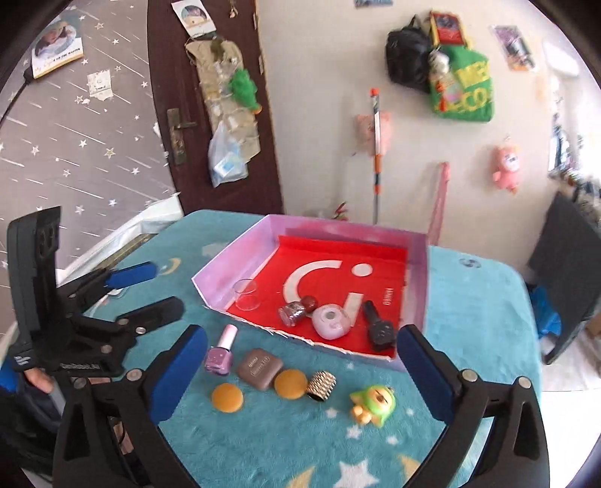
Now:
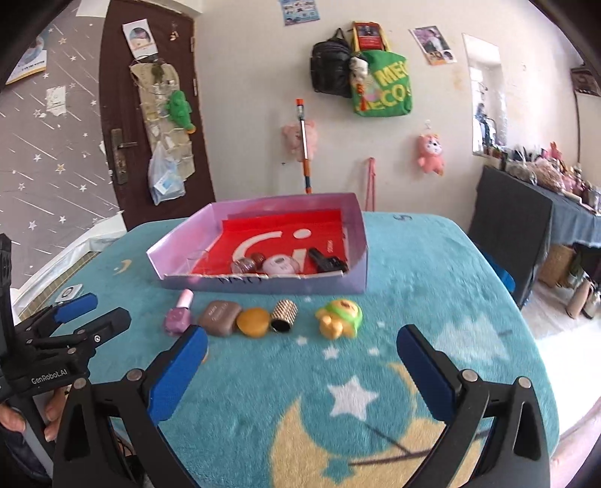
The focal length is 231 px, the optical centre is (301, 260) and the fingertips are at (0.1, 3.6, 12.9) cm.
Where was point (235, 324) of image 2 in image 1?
[272, 384]
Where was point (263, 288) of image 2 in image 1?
[307, 346]
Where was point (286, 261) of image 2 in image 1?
[337, 318]
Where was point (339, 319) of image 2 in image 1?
[369, 412]
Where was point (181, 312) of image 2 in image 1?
[222, 354]
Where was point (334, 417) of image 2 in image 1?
out of view
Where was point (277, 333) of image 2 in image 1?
[311, 400]
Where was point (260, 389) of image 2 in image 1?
[282, 450]
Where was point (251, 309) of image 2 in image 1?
[291, 370]
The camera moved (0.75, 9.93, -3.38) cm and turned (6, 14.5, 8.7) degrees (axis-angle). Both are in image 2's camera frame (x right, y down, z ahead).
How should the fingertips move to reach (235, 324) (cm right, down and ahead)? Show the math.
Match in image 1: (272, 384)
Lens distortion: too large to triangulate
Depth by eye ≈ 24.1 cm
Right of the camera ≈ -7.3 cm
Down from the camera ≈ 7.1 cm
Offset = (right, down, depth) - fingertips = (-7.3, 7.1, 24.1) - (0.1, 3.6, 12.9) = (-7.4, 3.5, 11.2) cm
Would closing now pinch that exact spot? no
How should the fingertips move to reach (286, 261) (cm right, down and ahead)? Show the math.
Match in image 1: (337, 318)
Lens distortion: small
Without the rotation = (337, 318) rotated by (-6, -14.5, -8.7) degrees = (289, 342)
Shift in y = 342 - 261 = 81 px
Pixels from centre = 342 - 260 = 82 px
Depth = (focal length × move down - pixels from centre × move ahead) / shift = (231 × 9.93 - 82 × (-3.38)) / 81 = (2293.83 - (-277.16)) / 81 = 2570.99 / 81 = 31.7 cm
Right of the camera = (x - centre x) × depth / focal length = (286 - 301) × 31.7 / 231 = -2.1 cm
Down from the camera = (y - centre y) × depth / focal length = (261 - 260) × 31.7 / 231 = 0.1 cm
Offset = (right, down, depth) - fingertips = (-2.1, 0.1, 31.7) - (0.1, 3.6, 12.9) = (-2.2, -3.5, 18.8) cm
Would closing now pinch that exact spot? no
